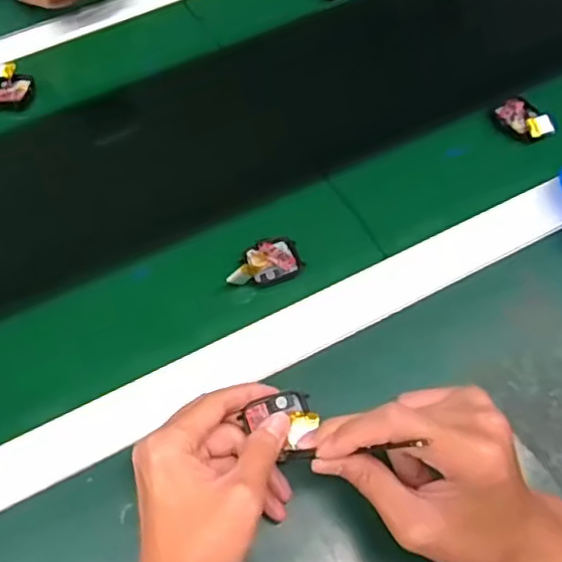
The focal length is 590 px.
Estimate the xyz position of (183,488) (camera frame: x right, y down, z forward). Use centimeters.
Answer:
(-5.7, 11.5, 33.7)

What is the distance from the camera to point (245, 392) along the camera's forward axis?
0.390 m

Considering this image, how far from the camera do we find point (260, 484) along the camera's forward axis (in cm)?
35.0

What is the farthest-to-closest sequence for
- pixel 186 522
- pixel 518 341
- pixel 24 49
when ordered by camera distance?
pixel 24 49, pixel 518 341, pixel 186 522

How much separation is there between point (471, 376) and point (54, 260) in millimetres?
655

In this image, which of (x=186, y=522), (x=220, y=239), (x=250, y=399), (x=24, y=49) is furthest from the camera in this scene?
(x=24, y=49)

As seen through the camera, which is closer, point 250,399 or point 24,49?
point 250,399

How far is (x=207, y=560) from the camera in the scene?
12.98 inches

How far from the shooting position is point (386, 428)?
1.055 ft

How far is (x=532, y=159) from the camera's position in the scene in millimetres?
561

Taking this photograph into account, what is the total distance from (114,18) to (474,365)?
520 mm

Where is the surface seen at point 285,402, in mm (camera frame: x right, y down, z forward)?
(0, 78, 398)

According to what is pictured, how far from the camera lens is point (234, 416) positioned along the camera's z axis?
1.299ft

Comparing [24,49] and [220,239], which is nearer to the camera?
[220,239]

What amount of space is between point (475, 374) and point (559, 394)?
0.056m

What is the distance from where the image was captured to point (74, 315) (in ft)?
1.583

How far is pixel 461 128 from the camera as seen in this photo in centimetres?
55.9

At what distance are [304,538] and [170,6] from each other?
0.569 m

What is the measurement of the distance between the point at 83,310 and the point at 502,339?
32.5 cm

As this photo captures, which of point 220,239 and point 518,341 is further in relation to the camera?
point 220,239

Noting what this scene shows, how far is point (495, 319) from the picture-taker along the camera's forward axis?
46.4 centimetres

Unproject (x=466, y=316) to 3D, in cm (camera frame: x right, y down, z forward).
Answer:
(13.3, 2.3, 46.5)

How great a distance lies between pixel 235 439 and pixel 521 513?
0.538 feet
